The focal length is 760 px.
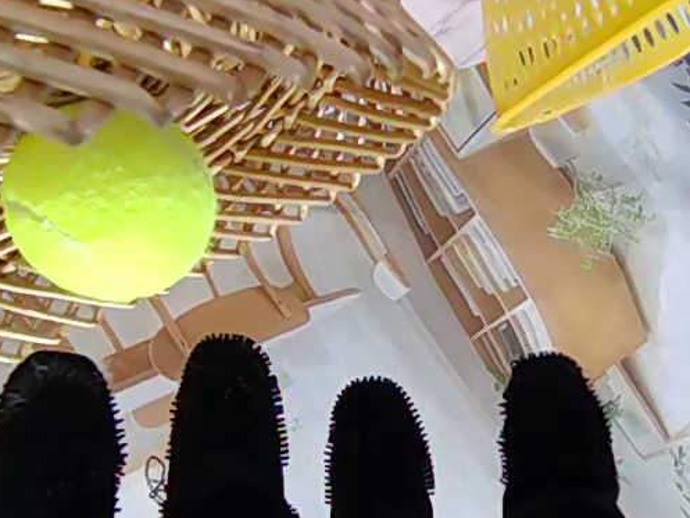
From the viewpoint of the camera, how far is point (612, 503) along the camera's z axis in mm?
115

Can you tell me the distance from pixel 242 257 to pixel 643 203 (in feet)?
1.950

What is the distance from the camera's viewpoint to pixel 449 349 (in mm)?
896

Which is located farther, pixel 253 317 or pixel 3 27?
pixel 253 317

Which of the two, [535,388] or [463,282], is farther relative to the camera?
[463,282]

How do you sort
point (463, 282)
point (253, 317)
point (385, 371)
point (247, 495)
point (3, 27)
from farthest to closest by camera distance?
point (463, 282), point (385, 371), point (253, 317), point (3, 27), point (247, 495)

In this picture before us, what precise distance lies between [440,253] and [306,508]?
41.1cm

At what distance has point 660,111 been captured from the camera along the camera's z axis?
3.787 feet

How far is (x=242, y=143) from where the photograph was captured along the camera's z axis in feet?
0.975

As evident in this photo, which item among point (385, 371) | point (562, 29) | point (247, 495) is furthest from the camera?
point (385, 371)

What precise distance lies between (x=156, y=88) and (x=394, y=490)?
78mm

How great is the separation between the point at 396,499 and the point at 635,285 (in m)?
1.010

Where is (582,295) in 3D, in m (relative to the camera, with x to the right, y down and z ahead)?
(0.321, 0.049, 1.002)

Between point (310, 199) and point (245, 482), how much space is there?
21.0cm

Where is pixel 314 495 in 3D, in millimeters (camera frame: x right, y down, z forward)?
(-26, 212, 670)

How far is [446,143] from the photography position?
3.352 ft

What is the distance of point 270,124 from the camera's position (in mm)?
290

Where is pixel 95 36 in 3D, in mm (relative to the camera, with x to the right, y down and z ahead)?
(-40, -35, 129)

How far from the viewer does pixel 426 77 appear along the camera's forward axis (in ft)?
0.612

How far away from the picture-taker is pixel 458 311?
0.945 metres

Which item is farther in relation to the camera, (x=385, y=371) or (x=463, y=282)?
(x=463, y=282)

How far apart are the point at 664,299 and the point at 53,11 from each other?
3.445ft

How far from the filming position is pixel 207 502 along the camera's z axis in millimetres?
103
